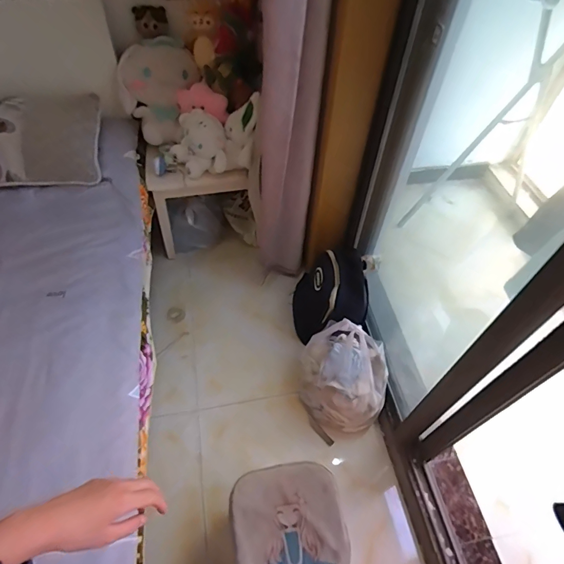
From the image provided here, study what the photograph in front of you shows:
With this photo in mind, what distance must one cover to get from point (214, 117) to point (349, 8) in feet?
1.883

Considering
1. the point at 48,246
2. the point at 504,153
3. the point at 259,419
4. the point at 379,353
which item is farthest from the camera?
the point at 504,153

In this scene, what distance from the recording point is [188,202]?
5.183ft

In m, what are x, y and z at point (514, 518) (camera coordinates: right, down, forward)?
(0.689, 0.700, 1.170)

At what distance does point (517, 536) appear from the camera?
1158 millimetres

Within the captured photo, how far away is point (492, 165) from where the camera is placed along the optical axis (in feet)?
6.251

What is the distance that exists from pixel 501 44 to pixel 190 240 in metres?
1.348

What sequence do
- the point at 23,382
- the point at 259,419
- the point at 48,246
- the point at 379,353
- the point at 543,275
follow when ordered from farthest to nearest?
the point at 259,419
the point at 379,353
the point at 48,246
the point at 23,382
the point at 543,275

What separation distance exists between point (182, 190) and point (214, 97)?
1.084 feet

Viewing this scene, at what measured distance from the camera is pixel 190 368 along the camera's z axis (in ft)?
4.705

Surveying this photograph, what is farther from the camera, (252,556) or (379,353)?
(379,353)

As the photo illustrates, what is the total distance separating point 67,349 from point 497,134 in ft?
6.403

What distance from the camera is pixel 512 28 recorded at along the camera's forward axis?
48.30 inches

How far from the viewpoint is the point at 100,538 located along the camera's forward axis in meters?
0.402

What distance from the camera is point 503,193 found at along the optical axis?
1931 millimetres

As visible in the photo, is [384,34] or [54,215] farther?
[54,215]

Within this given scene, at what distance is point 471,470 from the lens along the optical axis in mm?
1286

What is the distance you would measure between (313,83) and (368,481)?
1.366m

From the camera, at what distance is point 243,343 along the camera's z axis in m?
1.494

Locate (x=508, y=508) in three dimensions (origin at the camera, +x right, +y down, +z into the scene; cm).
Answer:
(68.4, 68.4, 119.0)

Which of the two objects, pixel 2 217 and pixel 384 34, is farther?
pixel 2 217

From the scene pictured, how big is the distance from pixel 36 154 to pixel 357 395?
118.0cm

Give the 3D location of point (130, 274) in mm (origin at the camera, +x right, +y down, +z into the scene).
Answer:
(-427, -22, 1115)
